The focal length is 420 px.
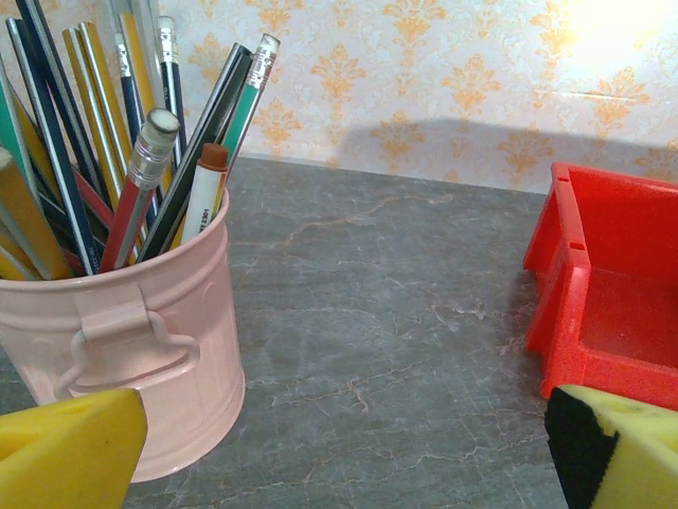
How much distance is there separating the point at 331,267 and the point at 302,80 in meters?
0.250

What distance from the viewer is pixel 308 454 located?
7.86 inches

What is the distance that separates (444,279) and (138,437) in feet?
0.848

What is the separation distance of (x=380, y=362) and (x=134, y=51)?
20.2 cm

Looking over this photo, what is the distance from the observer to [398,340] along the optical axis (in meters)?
0.264

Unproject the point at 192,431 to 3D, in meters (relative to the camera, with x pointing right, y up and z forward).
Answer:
(-0.064, -0.079, 0.186)

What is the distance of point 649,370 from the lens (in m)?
0.195

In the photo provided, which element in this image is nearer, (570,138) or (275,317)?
(275,317)

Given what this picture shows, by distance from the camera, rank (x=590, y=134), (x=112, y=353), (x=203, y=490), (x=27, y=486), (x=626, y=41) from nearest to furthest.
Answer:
(x=27, y=486)
(x=112, y=353)
(x=203, y=490)
(x=626, y=41)
(x=590, y=134)

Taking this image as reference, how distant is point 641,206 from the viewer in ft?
0.978

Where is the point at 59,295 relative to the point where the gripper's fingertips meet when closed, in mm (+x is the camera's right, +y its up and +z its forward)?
(-83, 23, 29)

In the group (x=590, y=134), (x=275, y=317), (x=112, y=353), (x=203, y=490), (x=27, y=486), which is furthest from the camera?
(x=590, y=134)

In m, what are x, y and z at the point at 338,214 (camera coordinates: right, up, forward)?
(0.004, 0.038, 0.393)

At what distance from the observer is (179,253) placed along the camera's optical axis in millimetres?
139

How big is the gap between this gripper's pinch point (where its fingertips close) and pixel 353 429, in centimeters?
13.0

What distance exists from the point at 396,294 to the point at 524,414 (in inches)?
4.44

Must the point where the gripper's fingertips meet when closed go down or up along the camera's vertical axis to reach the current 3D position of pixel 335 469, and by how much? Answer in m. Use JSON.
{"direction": "down", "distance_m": 0.065}

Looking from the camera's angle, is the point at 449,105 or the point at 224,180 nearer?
the point at 224,180

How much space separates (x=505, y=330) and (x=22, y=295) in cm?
26.0

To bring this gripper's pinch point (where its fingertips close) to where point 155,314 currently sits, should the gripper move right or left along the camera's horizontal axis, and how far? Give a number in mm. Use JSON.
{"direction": "left", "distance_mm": 62}

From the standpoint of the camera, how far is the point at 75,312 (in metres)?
0.127

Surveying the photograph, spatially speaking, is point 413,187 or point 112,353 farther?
point 413,187

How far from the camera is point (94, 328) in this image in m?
0.131

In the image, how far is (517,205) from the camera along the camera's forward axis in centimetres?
42.7

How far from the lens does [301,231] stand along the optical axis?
36.7cm

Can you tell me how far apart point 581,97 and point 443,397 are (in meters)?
0.362

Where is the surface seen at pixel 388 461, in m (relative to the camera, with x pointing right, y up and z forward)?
(0.026, -0.099, 0.198)
